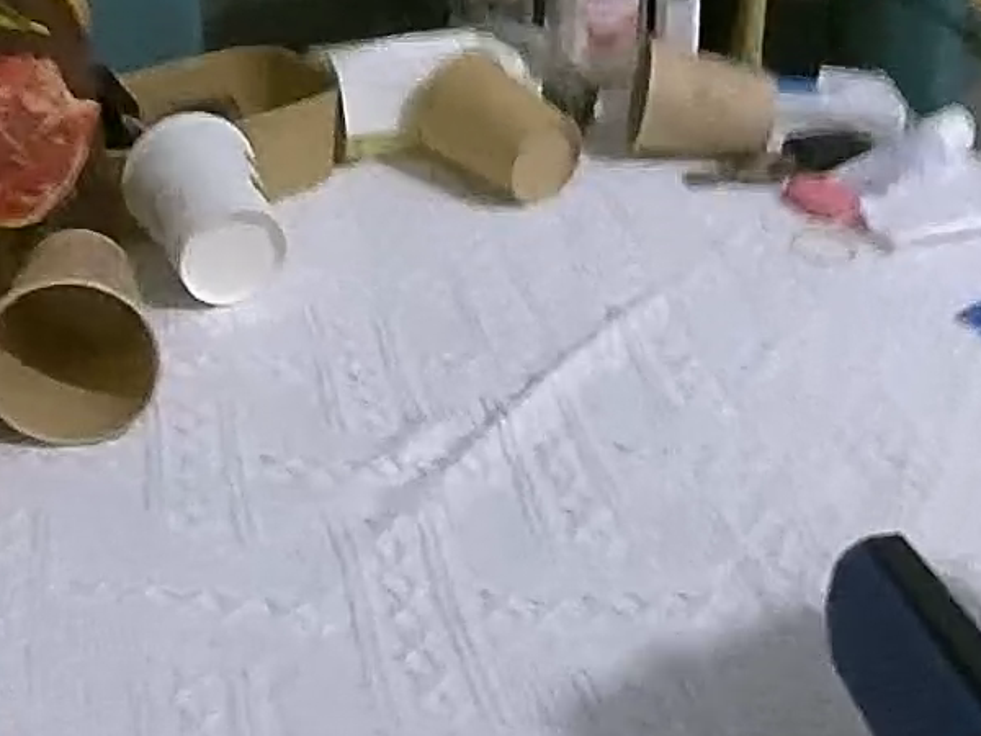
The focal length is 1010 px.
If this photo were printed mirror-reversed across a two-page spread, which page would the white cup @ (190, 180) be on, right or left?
Right
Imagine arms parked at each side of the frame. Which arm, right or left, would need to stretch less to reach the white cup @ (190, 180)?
Left
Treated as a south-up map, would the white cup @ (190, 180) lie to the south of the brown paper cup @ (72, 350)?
Yes
